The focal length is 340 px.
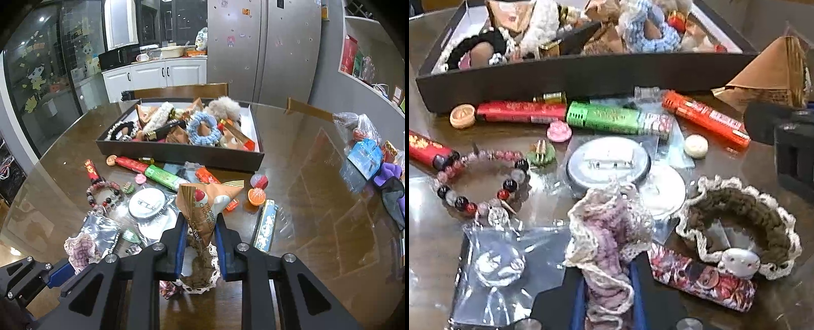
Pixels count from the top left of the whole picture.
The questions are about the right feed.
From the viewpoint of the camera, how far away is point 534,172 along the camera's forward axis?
9.35 inches

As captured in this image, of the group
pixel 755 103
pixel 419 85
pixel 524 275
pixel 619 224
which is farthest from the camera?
pixel 419 85

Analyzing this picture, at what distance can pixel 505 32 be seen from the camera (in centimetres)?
28.8

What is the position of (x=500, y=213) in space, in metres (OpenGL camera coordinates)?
(-0.070, -0.030, -0.206)

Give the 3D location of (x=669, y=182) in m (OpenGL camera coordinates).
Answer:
(0.039, -0.011, -0.225)

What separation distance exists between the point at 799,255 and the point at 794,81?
0.12 m

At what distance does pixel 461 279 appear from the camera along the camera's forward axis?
178 mm

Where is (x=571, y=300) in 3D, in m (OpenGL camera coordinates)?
(-0.011, -0.039, -0.092)

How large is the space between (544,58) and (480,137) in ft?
0.27

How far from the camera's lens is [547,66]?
0.885ft

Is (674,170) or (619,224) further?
(674,170)

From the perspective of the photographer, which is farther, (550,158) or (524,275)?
(550,158)

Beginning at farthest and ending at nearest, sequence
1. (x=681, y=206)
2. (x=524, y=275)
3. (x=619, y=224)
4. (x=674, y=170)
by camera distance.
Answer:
(x=674, y=170)
(x=681, y=206)
(x=524, y=275)
(x=619, y=224)

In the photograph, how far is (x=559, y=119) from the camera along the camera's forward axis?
0.27 m

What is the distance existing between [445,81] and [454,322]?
0.20 metres

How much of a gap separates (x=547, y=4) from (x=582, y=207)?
0.29 meters

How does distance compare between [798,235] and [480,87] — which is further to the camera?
[480,87]

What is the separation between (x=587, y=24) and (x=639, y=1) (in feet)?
0.21

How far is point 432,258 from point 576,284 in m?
0.14

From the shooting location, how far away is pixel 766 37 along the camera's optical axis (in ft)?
1.41

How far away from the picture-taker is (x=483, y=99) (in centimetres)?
28.1

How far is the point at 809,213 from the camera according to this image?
0.22 metres

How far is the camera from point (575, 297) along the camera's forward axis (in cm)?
9.4
